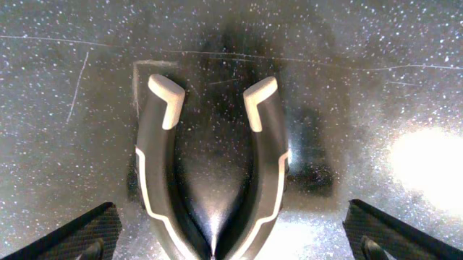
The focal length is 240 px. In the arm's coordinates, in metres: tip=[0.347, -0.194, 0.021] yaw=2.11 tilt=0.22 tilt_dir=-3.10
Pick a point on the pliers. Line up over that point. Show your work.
Pliers: at (269, 159)
Going straight down, the gripper lands at: (226, 203)
Gap right in the image ≈ 0.016 m
Gap up in the image ≈ 0.028 m
Image right, in the arm's axes = (cos(yaw), sin(yaw)) = (cos(2.11), sin(2.11)) = (-0.513, 0.858)
Image up, in the arm's axes = (-sin(yaw), cos(yaw)) = (-0.858, -0.513)
Move = gap right × image right + gap up × image up = 0.016 × (-0.513, 0.858) + 0.028 × (-0.858, -0.513) = (-0.032, -0.001) m
Target = tip + move = (0.347, -0.194) + (-0.032, -0.001) = (0.315, -0.195) m
Distance to move = √((-0.032)² + (-0.001)²) = 0.032 m
Already lined up (within 0.02 m)? 0.032 ≥ 0.02, so no
